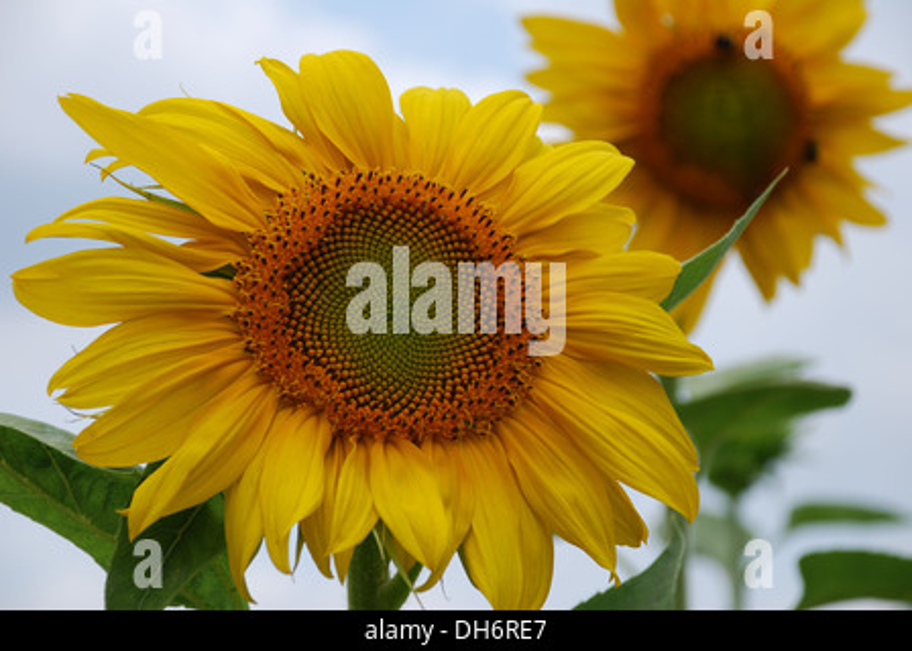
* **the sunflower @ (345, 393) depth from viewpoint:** 0.549 meters
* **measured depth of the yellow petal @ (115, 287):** 0.525 meters
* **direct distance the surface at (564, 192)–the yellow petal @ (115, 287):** 0.145 meters
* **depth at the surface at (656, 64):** 0.829 meters
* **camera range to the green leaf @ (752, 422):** 0.842 meters
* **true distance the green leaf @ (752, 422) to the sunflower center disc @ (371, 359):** 0.334 meters
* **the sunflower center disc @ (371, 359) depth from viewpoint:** 0.556 meters
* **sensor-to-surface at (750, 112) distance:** 0.850 meters
